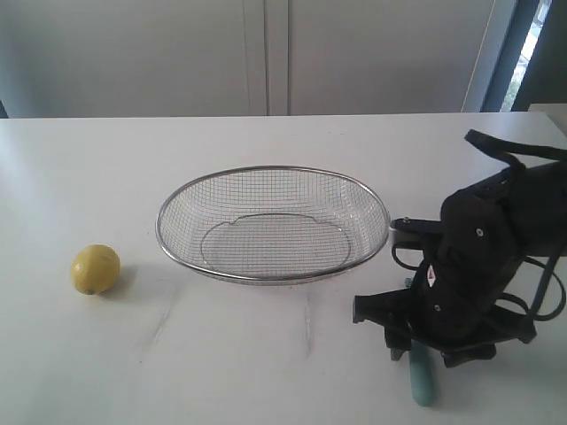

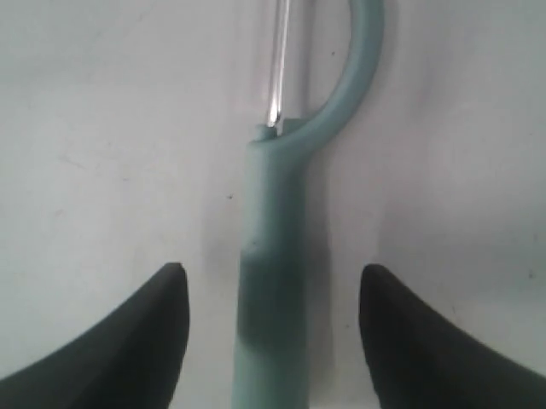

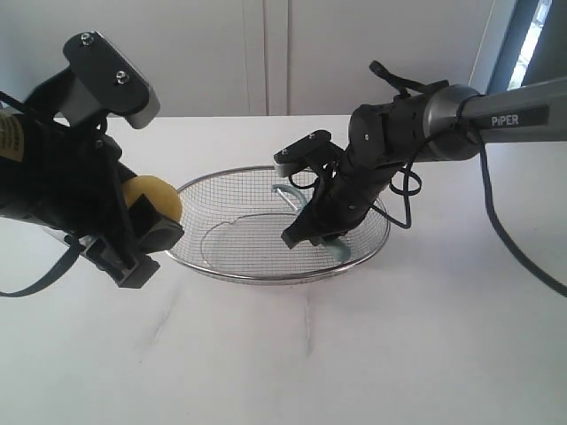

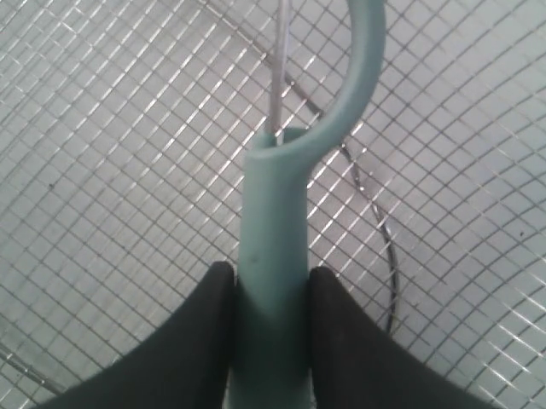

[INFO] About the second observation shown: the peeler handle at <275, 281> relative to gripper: Right 0.1 cm, up 0.6 cm, back 0.1 cm.
